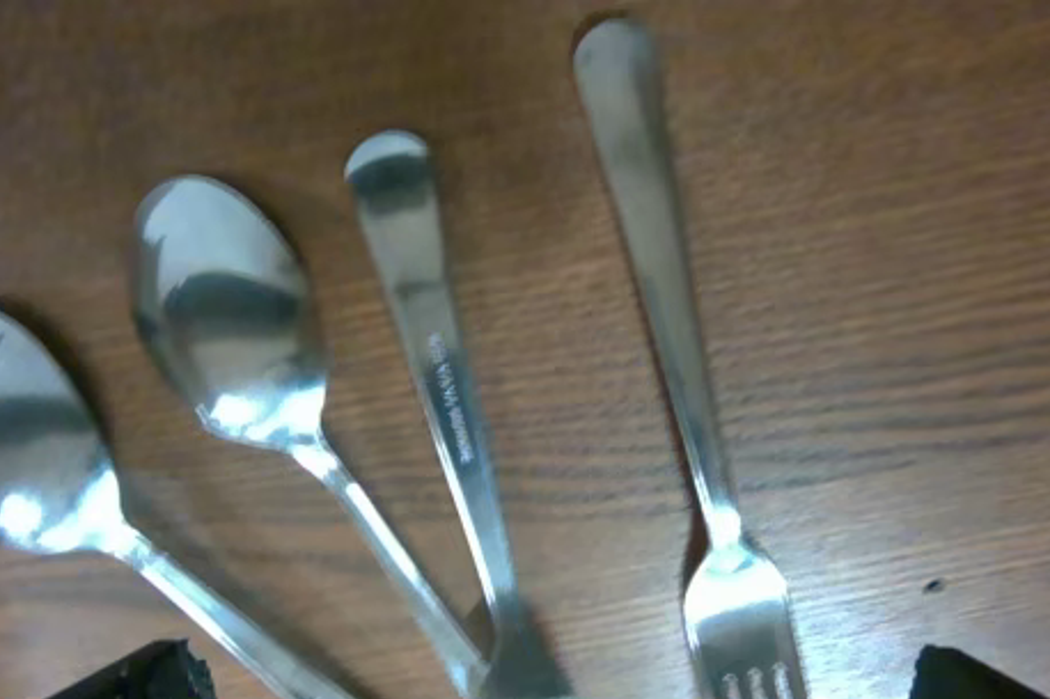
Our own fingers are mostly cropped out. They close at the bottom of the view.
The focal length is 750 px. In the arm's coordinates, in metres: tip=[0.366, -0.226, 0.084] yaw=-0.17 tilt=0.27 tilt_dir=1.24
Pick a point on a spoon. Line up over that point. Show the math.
Spoon: pixel (12, 436)
Going straight down, the gripper lands at: (533, 489)
Offset right in the picture ≈ -0.124 m
Offset up in the picture ≈ 0.014 m
Picture right, in the arm's axes = (cos(yaw), sin(yaw)) = (cos(-0.17), sin(-0.17)) = (0.986, -0.169)
Picture up, in the arm's axes = (-sin(yaw), cos(yaw)) = (0.169, 0.986)
Move = offset right * picture right + offset up * picture up = -0.124 * (0.986, -0.169) + 0.014 * (0.169, 0.986) = (-0.120, 0.035) m
New position = tip + move = (0.366, -0.226) + (-0.120, 0.035) = (0.246, -0.191) m
Distance to move = sqrt((-0.120)^2 + 0.035^2) = 0.125 m
Lined up before the move (within 0.02 m)? 0.125 >= 0.02, so no
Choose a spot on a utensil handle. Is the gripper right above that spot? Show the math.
Utensil handle: pixel (617, 72)
Going straight down, the gripper lands at: (533, 489)
Offset right in the picture ≈ 0.019 m
Offset up in the picture ≈ 0.099 m
Picture right, in the arm's axes = (cos(yaw), sin(yaw)) = (cos(-0.17), sin(-0.17)) = (0.986, -0.169)
Picture up, in the arm's axes = (-sin(yaw), cos(yaw)) = (0.169, 0.986)
Move = offset right * picture right + offset up * picture up = 0.019 * (0.986, -0.169) + 0.099 * (0.169, 0.986) = (0.035, 0.094) m
New position = tip + move = (0.366, -0.226) + (0.035, 0.094) = (0.401, -0.132) m
Distance to move = sqrt(0.035^2 + 0.094^2) = 0.100 m
Lined up (within 0.02 m)? 0.100 >= 0.02, so no
